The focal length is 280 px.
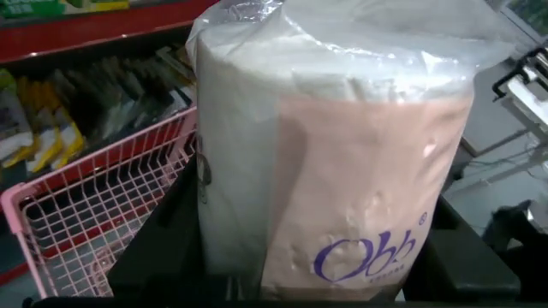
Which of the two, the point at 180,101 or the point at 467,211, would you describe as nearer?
the point at 180,101

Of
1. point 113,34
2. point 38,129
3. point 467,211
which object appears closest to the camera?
point 113,34

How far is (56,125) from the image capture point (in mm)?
693

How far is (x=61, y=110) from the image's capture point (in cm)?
71.4

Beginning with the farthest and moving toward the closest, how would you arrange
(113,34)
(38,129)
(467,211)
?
1. (467,211)
2. (38,129)
3. (113,34)

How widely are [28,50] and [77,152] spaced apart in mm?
353

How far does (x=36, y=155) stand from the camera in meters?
0.671

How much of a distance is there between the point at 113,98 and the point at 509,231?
202.7cm

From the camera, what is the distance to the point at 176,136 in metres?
0.706

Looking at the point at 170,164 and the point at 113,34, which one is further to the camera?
the point at 170,164

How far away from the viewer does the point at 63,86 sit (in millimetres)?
744

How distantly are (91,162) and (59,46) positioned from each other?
0.221 meters

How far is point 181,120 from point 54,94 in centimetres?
36.6

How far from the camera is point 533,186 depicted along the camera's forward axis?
1918 millimetres

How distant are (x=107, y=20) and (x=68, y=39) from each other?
0.220 feet

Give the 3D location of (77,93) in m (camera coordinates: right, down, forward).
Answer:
(-0.526, -0.167, 0.750)

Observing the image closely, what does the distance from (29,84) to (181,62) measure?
1.310ft

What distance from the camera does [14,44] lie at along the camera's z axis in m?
0.393

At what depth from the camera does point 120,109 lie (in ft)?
2.503

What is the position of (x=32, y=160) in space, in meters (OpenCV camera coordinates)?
(-0.581, 0.011, 0.676)

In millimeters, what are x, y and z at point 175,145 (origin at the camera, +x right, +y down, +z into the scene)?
(-256, -28, 742)

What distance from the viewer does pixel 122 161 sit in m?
0.627

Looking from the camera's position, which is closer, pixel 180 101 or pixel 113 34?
pixel 113 34
